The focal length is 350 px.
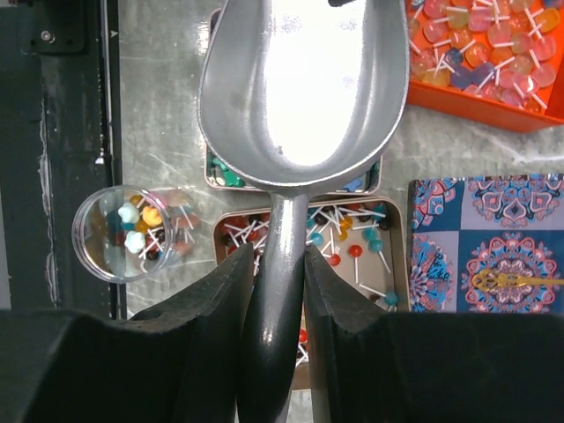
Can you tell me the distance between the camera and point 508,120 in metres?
0.346

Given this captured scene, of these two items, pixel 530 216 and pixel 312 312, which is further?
pixel 530 216

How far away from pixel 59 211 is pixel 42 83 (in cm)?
14.2

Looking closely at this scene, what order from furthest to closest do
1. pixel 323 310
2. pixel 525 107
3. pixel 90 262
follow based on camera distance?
1. pixel 525 107
2. pixel 90 262
3. pixel 323 310

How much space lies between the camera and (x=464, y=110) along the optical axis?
350mm

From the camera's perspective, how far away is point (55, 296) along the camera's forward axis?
1.290ft

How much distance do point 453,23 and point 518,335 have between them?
0.416 m

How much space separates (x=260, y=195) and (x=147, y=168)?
0.426 feet

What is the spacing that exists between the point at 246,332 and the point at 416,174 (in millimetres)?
319

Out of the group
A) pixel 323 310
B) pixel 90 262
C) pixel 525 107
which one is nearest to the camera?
pixel 323 310

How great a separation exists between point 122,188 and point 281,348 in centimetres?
24.7

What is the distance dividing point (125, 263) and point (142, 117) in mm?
162

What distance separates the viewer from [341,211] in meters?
0.364

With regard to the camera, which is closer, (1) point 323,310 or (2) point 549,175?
(1) point 323,310

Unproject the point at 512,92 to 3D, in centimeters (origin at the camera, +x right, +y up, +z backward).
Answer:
(23.4, 12.3, -35.8)

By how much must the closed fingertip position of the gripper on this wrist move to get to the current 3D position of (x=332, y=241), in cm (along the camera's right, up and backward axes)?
(5.3, -1.6, -22.9)

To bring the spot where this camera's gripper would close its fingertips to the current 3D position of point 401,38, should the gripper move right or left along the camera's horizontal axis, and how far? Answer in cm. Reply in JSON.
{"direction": "right", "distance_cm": 5.3}

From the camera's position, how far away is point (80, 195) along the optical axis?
0.387 m

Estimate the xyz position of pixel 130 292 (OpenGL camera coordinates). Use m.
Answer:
(-0.182, -0.095, -0.397)

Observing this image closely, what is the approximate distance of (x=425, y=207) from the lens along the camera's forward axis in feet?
1.221

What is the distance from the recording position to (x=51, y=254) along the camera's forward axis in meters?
0.390

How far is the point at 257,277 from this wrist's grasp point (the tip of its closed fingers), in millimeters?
28

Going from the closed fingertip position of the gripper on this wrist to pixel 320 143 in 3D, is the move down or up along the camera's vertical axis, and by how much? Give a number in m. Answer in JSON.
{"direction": "up", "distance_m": 0.047}

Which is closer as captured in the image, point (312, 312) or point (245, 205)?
point (312, 312)

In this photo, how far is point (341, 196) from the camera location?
346 mm

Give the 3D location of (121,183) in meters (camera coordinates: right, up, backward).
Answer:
(-0.189, 0.030, -0.389)

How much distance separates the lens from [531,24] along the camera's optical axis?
14.05 inches
